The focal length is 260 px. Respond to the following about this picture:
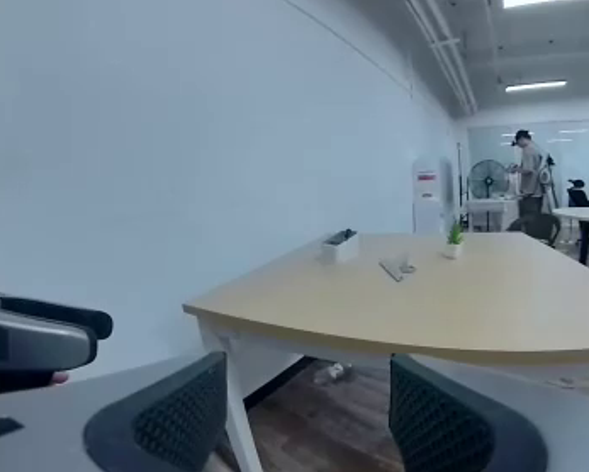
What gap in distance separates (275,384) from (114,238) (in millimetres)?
1061

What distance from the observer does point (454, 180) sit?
184.07 inches

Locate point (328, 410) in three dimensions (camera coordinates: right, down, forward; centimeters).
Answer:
(15.9, 84.1, 110.1)

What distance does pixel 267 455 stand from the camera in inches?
34.07

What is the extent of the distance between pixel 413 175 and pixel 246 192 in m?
2.359

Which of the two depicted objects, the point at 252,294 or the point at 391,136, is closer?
the point at 252,294

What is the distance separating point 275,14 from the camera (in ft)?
3.801

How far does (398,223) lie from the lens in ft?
7.894

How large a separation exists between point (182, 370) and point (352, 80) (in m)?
2.134

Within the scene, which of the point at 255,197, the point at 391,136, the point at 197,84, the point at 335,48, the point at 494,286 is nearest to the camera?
the point at 494,286

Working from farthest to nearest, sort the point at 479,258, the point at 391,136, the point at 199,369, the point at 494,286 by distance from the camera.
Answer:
the point at 391,136
the point at 479,258
the point at 494,286
the point at 199,369

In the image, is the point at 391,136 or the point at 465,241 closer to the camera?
the point at 465,241

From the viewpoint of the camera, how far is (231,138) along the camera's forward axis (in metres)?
1.024

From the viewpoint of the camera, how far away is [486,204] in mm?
2955

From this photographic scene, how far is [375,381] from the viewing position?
4.112 feet

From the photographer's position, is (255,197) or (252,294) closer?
(252,294)

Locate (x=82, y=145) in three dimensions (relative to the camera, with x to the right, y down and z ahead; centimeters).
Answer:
(-64.3, -27.0, 62.6)

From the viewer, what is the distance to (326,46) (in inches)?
59.41

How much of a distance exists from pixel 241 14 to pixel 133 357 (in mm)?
1540

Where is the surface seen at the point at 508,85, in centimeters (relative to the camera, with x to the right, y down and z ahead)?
(414.6, -291.2, 363.5)

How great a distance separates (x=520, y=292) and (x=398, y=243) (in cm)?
59.7

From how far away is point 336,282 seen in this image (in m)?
0.664

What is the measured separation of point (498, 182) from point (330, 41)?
4.454 metres
